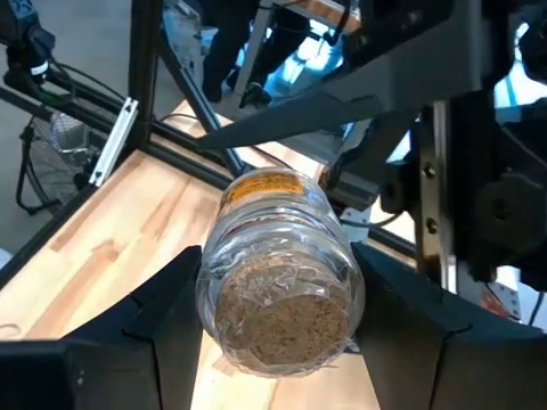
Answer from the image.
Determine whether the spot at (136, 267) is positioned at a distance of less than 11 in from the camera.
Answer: Nope
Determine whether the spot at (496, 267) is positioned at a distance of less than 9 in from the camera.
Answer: Yep
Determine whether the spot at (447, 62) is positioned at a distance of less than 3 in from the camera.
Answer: Nope
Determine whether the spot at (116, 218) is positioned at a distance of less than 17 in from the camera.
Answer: Nope
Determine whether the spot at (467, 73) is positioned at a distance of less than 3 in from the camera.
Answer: Nope
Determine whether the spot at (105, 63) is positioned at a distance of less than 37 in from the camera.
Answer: Nope
